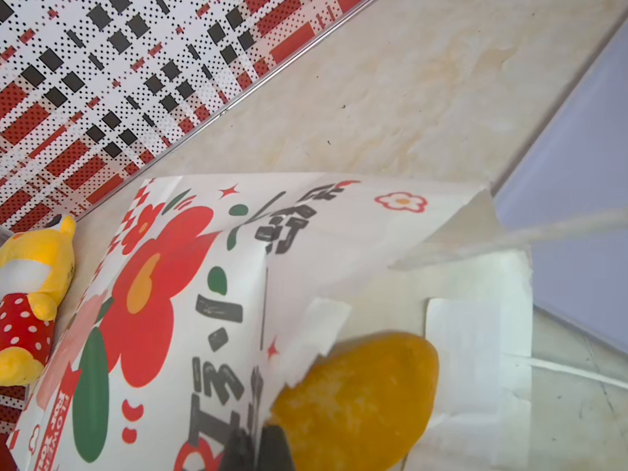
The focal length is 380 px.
What depth would a depth sensor at the camera report for pixel <326, 28>?
1: 2076 mm 2: 570 mm 3: 1088 mm 4: 3961 mm
2: 570 mm

Quick one: depth of pixel <554, 340>?
1: 383 mm 2: 574 mm 3: 256 mm 4: 171 mm
3: 256 mm

Does pixel <422, 420> lie farther from the camera than pixel <260, 247>?
1: No 2: Yes
2: Yes

Going by depth from the camera, is the bag at <175, 303> the nearer one relative to pixel <312, 453>?
1: No 2: Yes
2: Yes

Could you check which is nearer to the camera, the red strip at <49, 447> or pixel <123, 195>?
1: the red strip at <49, 447> 2: pixel <123, 195>
1: the red strip at <49, 447>

